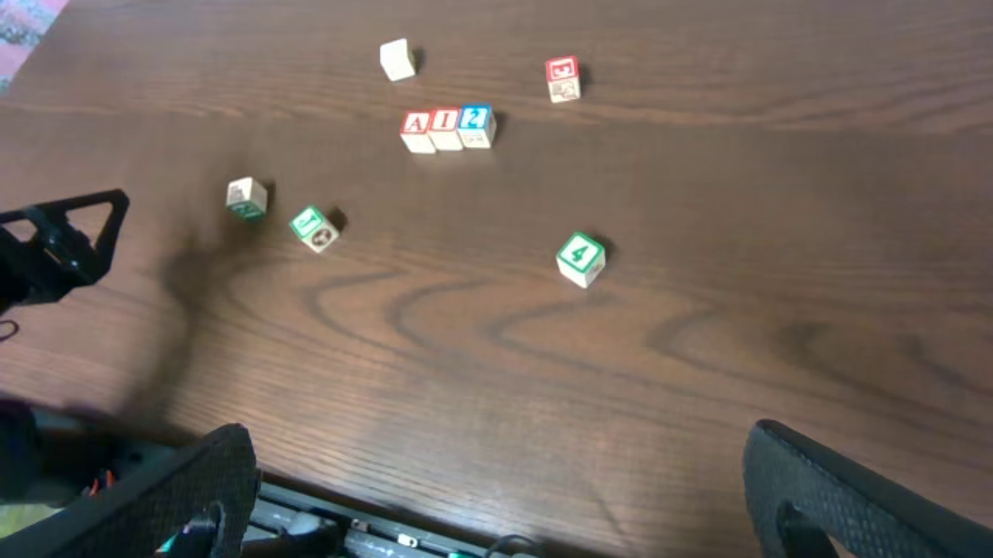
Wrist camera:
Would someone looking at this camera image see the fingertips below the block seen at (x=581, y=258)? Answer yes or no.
Yes.
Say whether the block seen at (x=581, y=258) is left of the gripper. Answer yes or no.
No.
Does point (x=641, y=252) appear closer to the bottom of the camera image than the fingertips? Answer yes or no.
No.
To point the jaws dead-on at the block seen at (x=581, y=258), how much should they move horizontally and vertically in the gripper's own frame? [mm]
Right: 71 mm, down: 86 mm.
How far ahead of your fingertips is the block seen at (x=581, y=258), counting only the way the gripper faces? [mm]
Approx. 310 mm.
